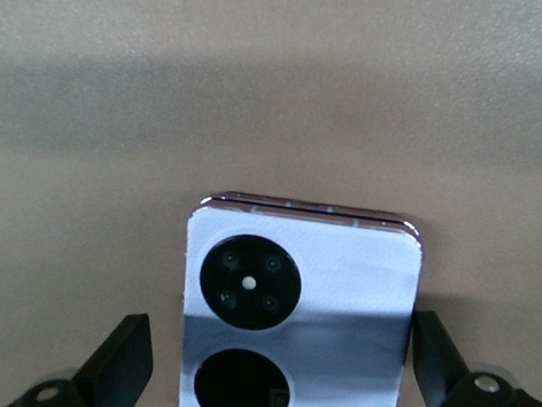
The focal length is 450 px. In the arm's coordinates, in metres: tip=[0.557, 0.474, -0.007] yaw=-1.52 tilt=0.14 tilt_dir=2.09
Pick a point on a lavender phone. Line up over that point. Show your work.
Lavender phone: at (300, 323)
Spot straight below the gripper: (282, 320)
Offset right in the image ~ 0.010 m
Offset up in the image ~ 0.013 m
Image right, in the arm's axes = (cos(yaw), sin(yaw)) = (cos(-1.52), sin(-1.52)) = (0.051, -0.999)
Image up, in the arm's axes = (-sin(yaw), cos(yaw)) = (0.999, 0.051)
Move = offset right * image right + offset up * image up = 0.010 * (0.051, -0.999) + 0.013 * (0.999, 0.051) = (0.013, -0.009) m
Goal = tip + move = (0.557, 0.474) + (0.013, -0.009) = (0.570, 0.465) m
Length of the move = sqrt(0.013**2 + (-0.009)**2) = 0.016 m
Lined up to begin with (within 0.02 m)? 0.016 < 0.02, so yes
